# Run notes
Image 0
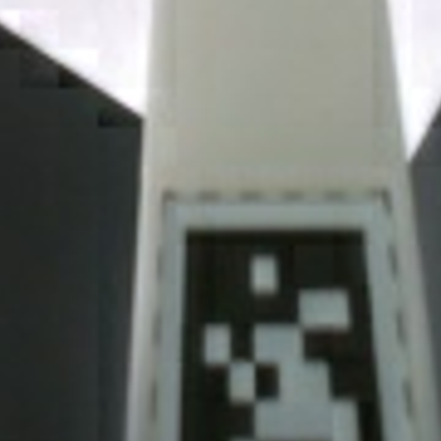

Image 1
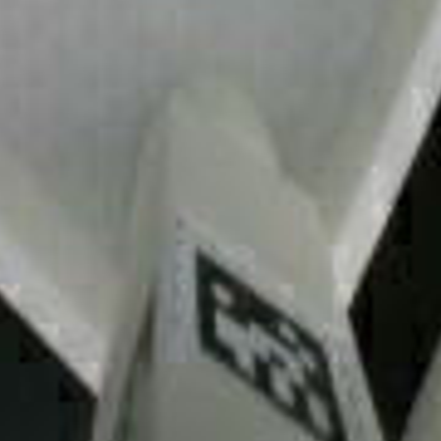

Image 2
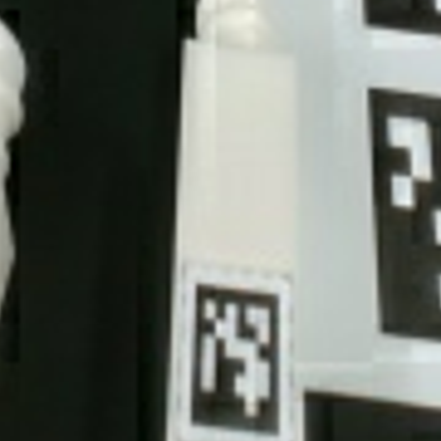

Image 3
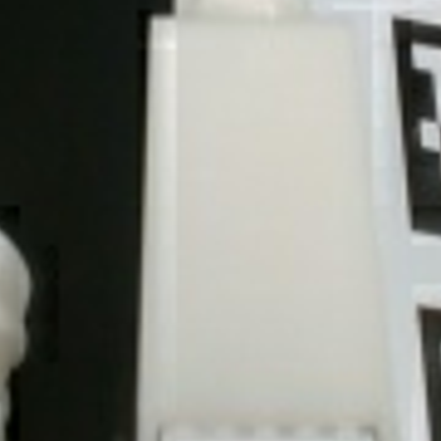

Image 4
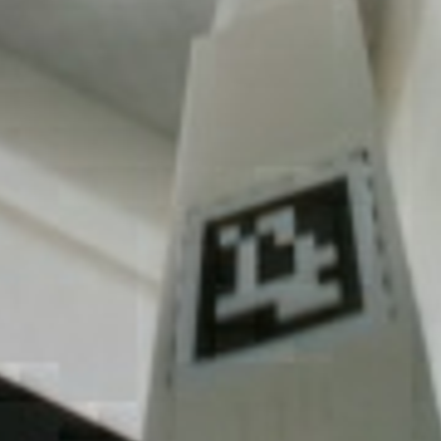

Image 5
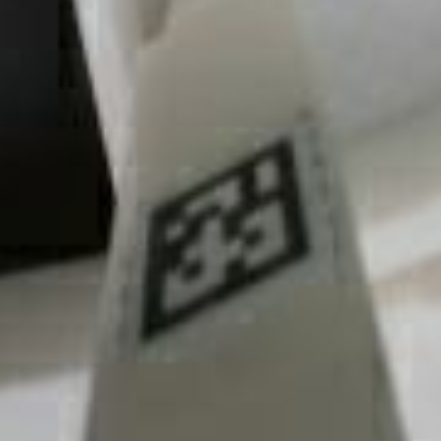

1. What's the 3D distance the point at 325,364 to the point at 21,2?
11.8 cm
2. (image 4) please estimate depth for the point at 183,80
17.5 cm
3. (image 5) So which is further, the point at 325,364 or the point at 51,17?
the point at 51,17
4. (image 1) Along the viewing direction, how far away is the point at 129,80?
16.8 cm
